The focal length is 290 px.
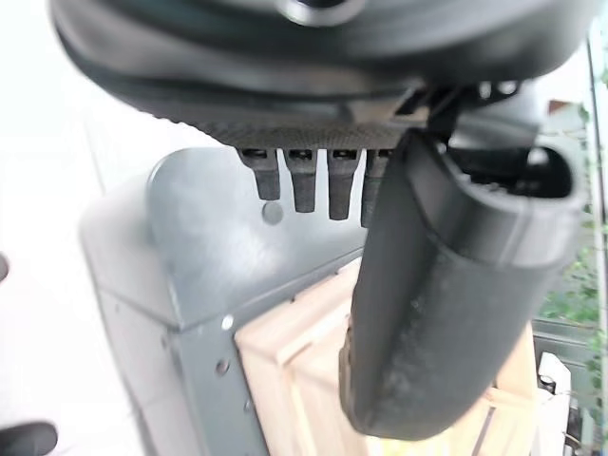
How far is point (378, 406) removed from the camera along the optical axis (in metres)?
0.076

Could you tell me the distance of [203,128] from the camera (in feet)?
0.220

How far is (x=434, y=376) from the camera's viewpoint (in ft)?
0.219

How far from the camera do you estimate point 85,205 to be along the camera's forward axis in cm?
51.7

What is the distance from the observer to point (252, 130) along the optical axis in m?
0.068

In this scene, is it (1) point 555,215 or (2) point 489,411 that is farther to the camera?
(2) point 489,411

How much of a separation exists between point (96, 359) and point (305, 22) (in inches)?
26.21

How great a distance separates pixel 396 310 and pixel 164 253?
221 millimetres

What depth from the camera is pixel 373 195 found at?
114 millimetres

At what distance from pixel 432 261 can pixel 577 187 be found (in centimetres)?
2.7

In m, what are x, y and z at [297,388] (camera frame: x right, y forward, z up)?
(-0.017, 0.231, -0.119)

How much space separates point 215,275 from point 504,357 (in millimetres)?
232

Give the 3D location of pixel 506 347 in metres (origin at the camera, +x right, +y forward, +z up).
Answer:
(0.040, 0.062, -0.023)

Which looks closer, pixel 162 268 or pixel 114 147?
pixel 162 268

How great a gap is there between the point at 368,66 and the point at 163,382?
367 mm

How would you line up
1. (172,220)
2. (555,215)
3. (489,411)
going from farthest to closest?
1. (489,411)
2. (172,220)
3. (555,215)

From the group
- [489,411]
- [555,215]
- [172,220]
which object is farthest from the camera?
[489,411]

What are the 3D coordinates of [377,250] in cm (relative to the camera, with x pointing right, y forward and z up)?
(1.4, 6.9, -0.3)

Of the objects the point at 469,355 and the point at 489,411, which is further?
the point at 489,411

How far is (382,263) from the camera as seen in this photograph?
6.7 centimetres

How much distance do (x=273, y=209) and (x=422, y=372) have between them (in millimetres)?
243

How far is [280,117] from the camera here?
0.059 m

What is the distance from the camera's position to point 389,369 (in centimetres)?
6.9
